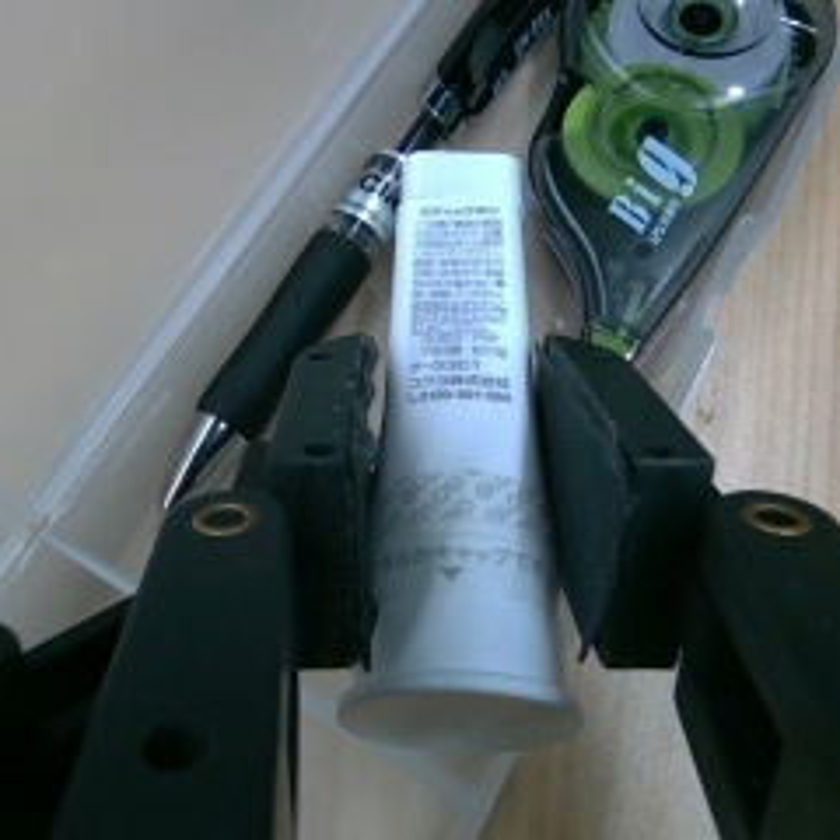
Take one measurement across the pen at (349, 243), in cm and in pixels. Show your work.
True size ≈ 1.1 cm
Edges: (324, 225), (375, 262)
Size in pixels = √((375 - 324)² + (262 - 225)²) = 63 px
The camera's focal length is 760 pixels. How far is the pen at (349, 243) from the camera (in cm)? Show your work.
Depth = focal length × true size / size in pixels = 760 × 1.1 / 63 = 13.3 cm
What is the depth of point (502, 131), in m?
0.153
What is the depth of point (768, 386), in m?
0.132
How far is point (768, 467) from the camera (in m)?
0.127
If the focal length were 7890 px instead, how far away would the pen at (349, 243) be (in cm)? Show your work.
Depth = focal length × true size / size in pixels = 7890 × 1.1 / 63 = 137.8 cm
